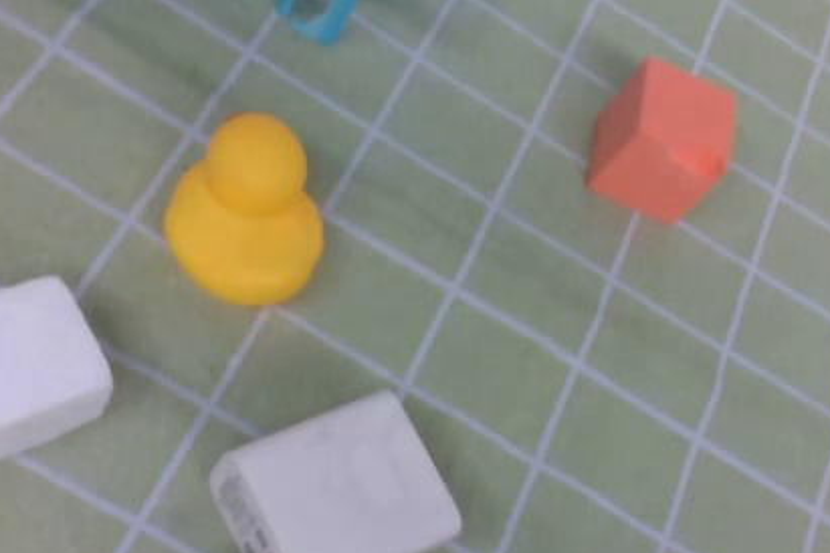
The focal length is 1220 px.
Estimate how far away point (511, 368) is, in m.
0.392
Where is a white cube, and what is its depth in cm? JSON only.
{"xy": [25, 368], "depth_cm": 30.5}
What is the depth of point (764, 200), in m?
0.469
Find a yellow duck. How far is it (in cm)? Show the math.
Position in the image: (245, 227)
Edges: (202, 286), (304, 150)
Span in pixels = √((304 − 202)² + (286 − 150)²) = 170 px
Physical span ≈ 4.9 cm
Distance = focal length × physical span ÷ span in pixels = 1220 × 4.9 ÷ 170 = 35.2 cm
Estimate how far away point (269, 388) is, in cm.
35.8
